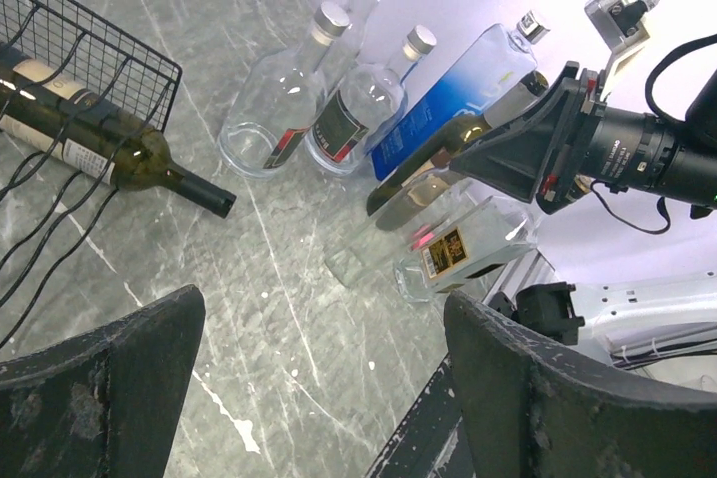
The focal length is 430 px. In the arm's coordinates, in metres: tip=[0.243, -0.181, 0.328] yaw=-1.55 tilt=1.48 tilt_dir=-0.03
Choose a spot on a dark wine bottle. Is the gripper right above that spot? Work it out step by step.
Dark wine bottle: pixel (466, 127)
Spot straight below the gripper: (146, 429)
Gap right in the picture ≈ 0.247 m
Gap up in the picture ≈ 0.334 m
Picture right, in the arm's axes = (cos(yaw), sin(yaw)) = (cos(-1.55), sin(-1.55)) = (0.021, -1.000)
Picture up, in the arm's axes = (-sin(yaw), cos(yaw)) = (1.000, 0.021)
Move = gap right * picture right + gap up * picture up = 0.247 * (0.021, -1.000) + 0.334 * (1.000, 0.021) = (0.339, -0.240) m
Goal = tip + move = (0.243, -0.181) + (0.339, -0.240) = (0.582, -0.421) m
Distance to move = sqrt(0.339^2 + (-0.240)^2) = 0.415 m
Lined up (within 0.02 m)? 0.415 >= 0.02, so no
